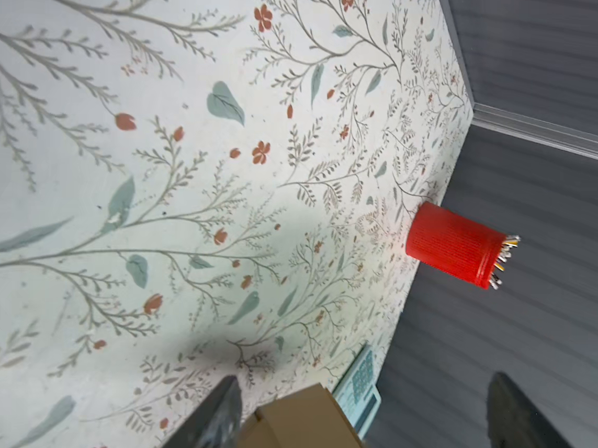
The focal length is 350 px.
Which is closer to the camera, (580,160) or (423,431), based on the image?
(580,160)

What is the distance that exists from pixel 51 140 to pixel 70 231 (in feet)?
0.133

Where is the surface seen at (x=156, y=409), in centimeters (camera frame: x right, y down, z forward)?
(-9.3, 11.8, 27.4)

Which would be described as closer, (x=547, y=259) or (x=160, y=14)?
(x=160, y=14)

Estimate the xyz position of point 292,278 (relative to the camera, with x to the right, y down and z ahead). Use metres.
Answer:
(-0.003, 0.048, 0.353)

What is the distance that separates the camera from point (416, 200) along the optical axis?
0.593 meters

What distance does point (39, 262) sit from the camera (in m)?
0.178

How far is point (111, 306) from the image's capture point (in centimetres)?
21.4

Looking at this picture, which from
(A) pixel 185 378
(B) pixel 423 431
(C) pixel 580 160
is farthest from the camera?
(B) pixel 423 431

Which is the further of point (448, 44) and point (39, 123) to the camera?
point (448, 44)

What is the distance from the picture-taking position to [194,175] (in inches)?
8.68

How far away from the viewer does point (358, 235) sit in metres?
0.442

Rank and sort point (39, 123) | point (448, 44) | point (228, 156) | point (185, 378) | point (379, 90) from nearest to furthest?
point (39, 123), point (228, 156), point (185, 378), point (379, 90), point (448, 44)

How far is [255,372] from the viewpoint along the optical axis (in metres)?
0.362

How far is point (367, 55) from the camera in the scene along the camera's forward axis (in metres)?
0.310

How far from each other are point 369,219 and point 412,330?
0.502m

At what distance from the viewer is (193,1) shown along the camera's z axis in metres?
0.178

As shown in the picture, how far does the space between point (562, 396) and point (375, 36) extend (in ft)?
2.528

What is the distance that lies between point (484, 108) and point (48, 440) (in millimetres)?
860

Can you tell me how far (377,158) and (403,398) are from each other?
26.12 inches

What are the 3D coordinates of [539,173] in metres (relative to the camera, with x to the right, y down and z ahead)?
(0.544, -0.104, 0.706)

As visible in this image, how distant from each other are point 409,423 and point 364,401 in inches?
10.30

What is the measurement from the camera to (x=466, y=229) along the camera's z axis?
1.871 ft
